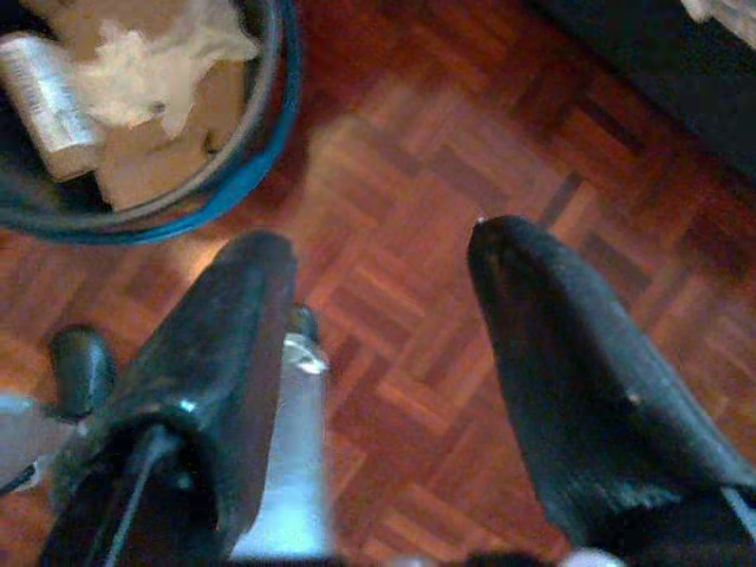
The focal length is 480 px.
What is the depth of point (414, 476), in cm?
68.8
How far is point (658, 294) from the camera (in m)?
0.710
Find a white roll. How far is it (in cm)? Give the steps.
Location: (46, 99)
Edges: (20, 117), (76, 89)
Span in the image = √((76 - 20)² + (117 - 89)²) = 63 px
True span ≈ 5.7 cm
Depth = focal length × true span / span in the image = 480 × 5.7 / 63 = 43.4 cm
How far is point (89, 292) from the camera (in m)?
0.626
